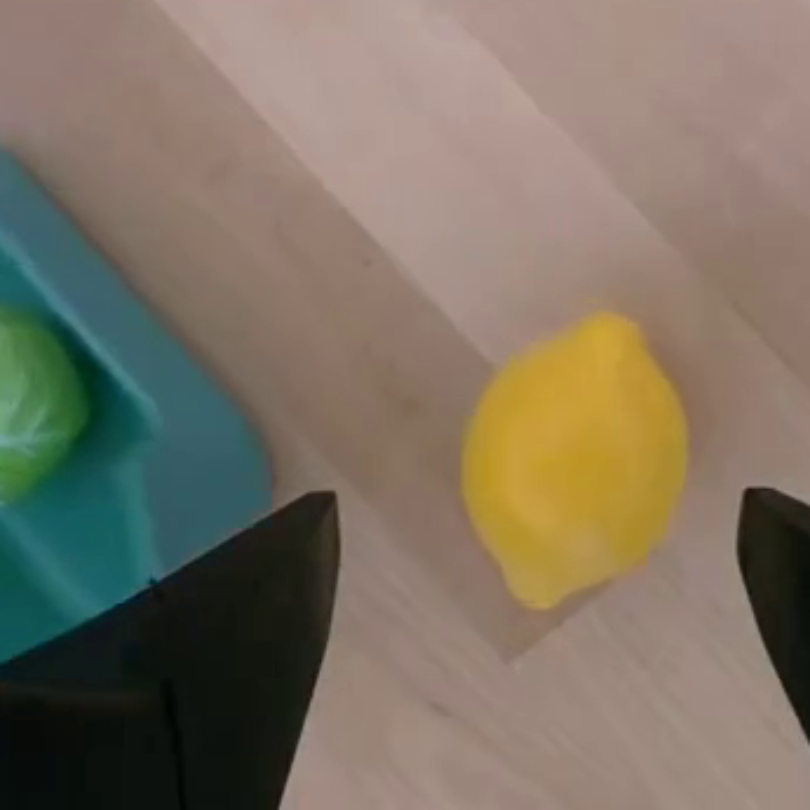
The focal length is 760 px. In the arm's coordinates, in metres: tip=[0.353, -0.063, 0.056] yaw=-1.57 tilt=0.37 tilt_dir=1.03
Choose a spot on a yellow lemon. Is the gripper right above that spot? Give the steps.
Yellow lemon: at (578, 437)
Going straight down, the gripper lands at: (573, 469)
Error right in the picture ≈ 0.000 m
Error up in the picture ≈ 0.005 m
Picture right, in the arm's axes = (cos(yaw), sin(yaw)) = (cos(-1.57), sin(-1.57)) = (0.001, -1.000)
Picture up, in the arm's axes = (-sin(yaw), cos(yaw)) = (1.000, 0.001)
Move = error right * picture right + error up * picture up = 0.000 * (0.001, -1.000) + 0.005 * (1.000, 0.001) = (0.005, 0.000) m
Target = tip + move = (0.353, -0.063) + (0.005, 0.000) = (0.358, -0.063) m
Distance to move = sqrt(0.005^2 + 0.000^2) = 0.005 m
Lined up (within 0.02 m)? 0.005 < 0.02, so yes
